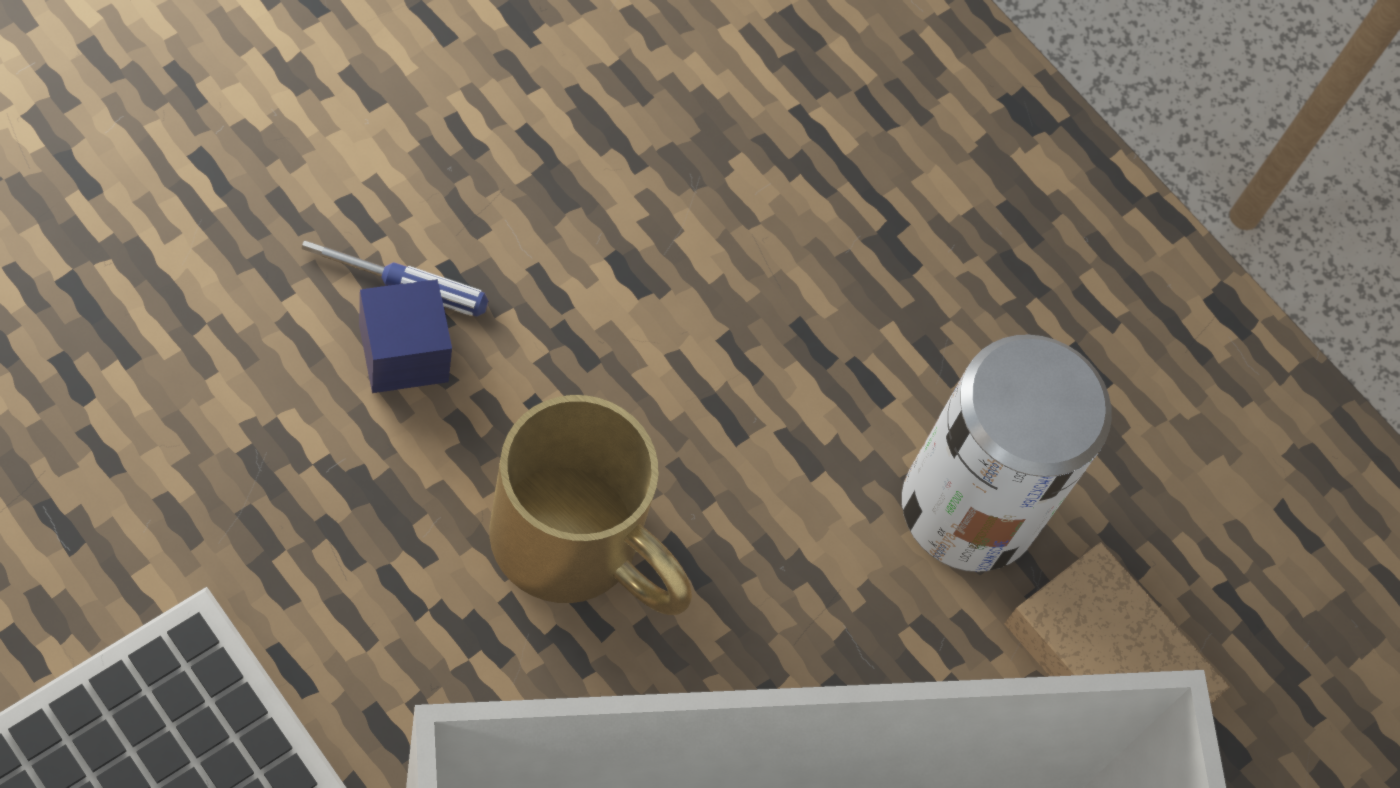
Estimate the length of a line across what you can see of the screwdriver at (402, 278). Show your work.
Real size ≈ 9.1 cm
Endpoints: (302, 245), (486, 306)
Apparent size = √((486 − 302)² + (306 − 245)²) = 194 px
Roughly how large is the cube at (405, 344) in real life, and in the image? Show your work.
Real size ≈ 4.8 cm
Endpoints: (397, 284), (412, 387)
Apparent size = √((412 − 397)² + (387 − 284)²) = 104 px
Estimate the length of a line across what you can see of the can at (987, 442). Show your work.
Real size ≈ 6.4 cm
Endpoints: (942, 412), (1066, 495)
Apparent size = √((1066 − 942)² + (495 − 412)²) = 149 px
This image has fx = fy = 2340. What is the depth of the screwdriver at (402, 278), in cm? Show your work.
Distance = focal length × real size / apparent size = 2340 × 9.1 / 194 = 109.8 cm
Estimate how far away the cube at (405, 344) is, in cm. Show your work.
Distance = focal length × real size / apparent size = 2340 × 4.8 / 104 = 108.0 cm
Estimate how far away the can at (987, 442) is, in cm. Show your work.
Distance = focal length × real size / apparent size = 2340 × 6.4 / 149 = 100.5 cm
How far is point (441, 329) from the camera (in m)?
1.057
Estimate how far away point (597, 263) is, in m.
1.124
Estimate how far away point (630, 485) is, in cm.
104.8
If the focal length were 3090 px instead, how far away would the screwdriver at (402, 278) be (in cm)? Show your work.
Distance = focal length × real size / apparent size = 3090 × 9.1 / 194 = 144.9 cm
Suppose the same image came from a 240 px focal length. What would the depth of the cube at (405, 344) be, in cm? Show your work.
Distance = focal length × real size / apparent size = 240 × 4.8 / 104 = 11.1 cm
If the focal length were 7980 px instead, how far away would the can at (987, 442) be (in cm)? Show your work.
Distance = focal length × real size / apparent size = 7980 × 6.4 / 149 = 342.8 cm
